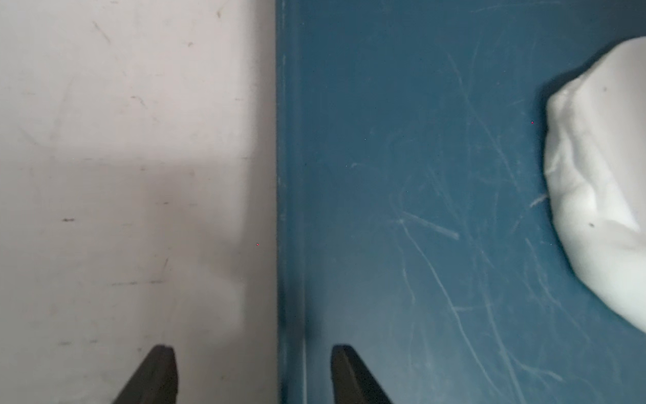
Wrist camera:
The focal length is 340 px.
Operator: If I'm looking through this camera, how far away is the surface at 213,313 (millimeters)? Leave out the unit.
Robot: 108
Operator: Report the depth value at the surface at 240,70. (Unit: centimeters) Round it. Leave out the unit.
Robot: 11
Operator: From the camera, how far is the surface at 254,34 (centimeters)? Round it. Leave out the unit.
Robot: 11
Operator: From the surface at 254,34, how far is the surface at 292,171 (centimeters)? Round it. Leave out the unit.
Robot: 5
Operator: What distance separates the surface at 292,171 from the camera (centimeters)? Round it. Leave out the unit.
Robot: 11
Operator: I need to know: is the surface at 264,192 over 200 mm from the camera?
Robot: no
